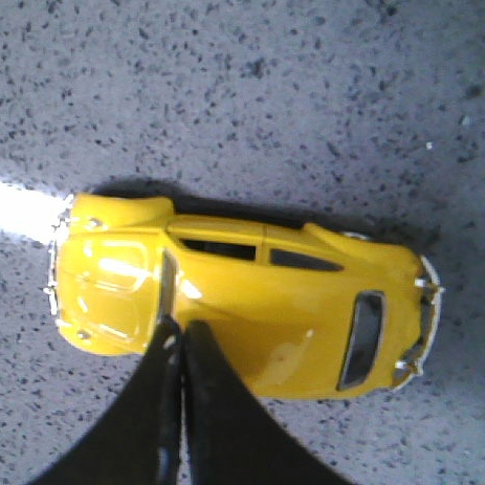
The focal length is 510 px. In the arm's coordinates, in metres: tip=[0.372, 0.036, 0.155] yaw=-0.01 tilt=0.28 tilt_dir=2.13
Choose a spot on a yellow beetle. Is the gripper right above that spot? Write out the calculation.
Yellow beetle: pixel (245, 308)
Spot straight below the gripper: (210, 301)
Gap right in the image ≈ 0.013 m
Gap up in the image ≈ 0.010 m
Image right, in the arm's axes = (cos(yaw), sin(yaw)) = (cos(-0.01), sin(-0.01)) = (1.000, -0.010)
Image up, in the arm's axes = (-sin(yaw), cos(yaw)) = (0.010, 1.000)
Move = gap right × image right + gap up × image up = 0.013 × (1.000, -0.010) + 0.010 × (0.010, 1.000) = (0.013, 0.010) m
Goal = tip + move = (0.372, 0.036) + (0.013, 0.010) = (0.385, 0.046) m
Length of the move = √(0.013² + 0.010²) = 0.016 m
Lined up (within 0.02 m)? 0.016 < 0.02, so yes
